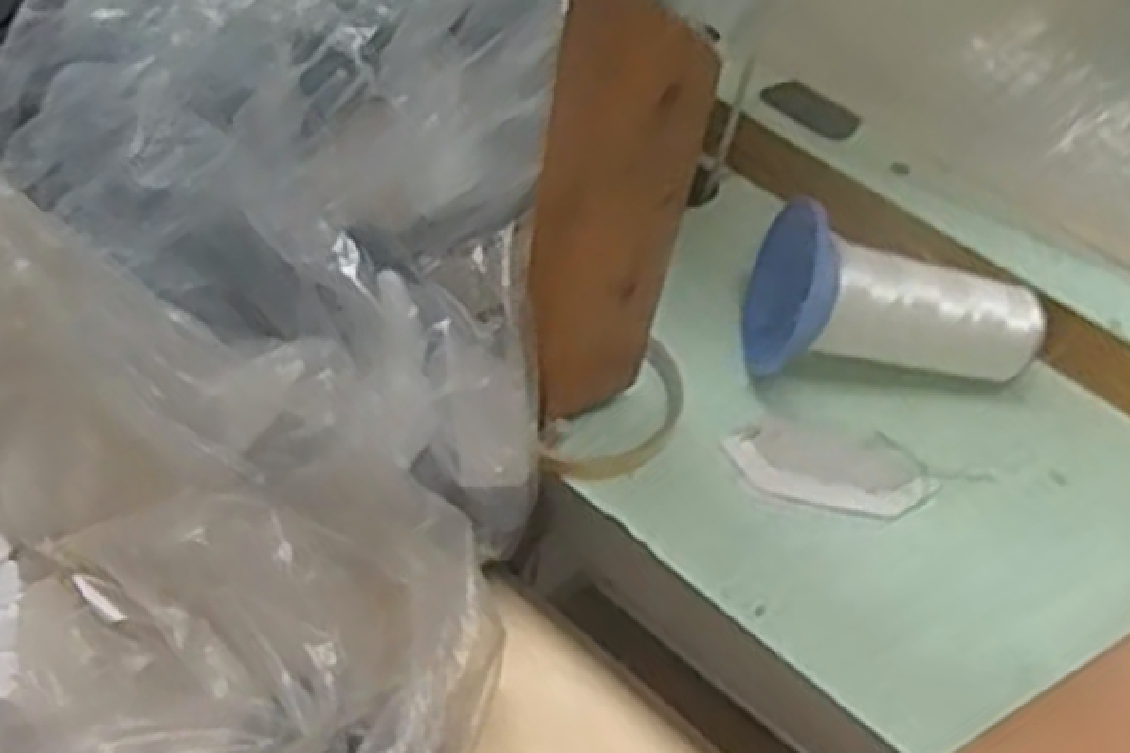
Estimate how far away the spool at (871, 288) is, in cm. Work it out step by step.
Edges: (739, 312), (1046, 318)
Actual span: about 12.8 cm
Span in pixels = sqrt((1046 - 739)^2 + (318 - 312)^2) = 307 px
Focal length: about 1280 px
Distance = focal length * actual span / span in pixels = 1280 * 12.8 / 307 = 53.4 cm
